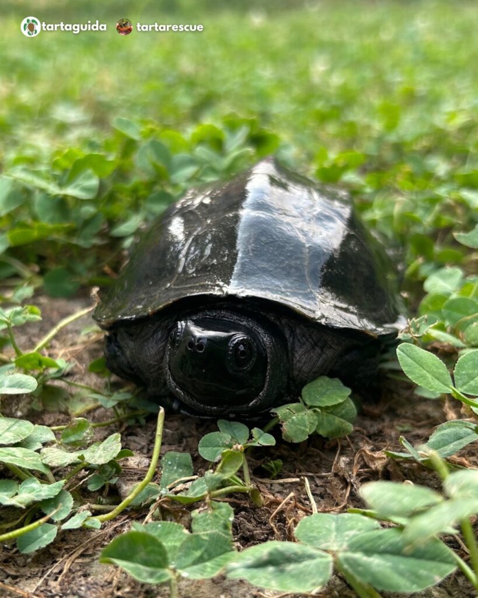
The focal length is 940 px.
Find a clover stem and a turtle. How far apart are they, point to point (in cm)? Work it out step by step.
Clover stem: at (146, 476), depth ≈ 20.3 cm
Turtle: at (251, 296), depth ≈ 22.7 cm
Offset across the image ≈ 4.5 cm
Depth offset = 22.7 - 20.3 = 2.4 cm
Total distance = sqrt(offset across the image^2 + depth offset^2) = sqrt(4.5^2 + 2.4^2) = 5.1 cm
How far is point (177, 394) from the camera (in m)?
0.236
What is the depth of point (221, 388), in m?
0.227
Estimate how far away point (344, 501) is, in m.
0.216
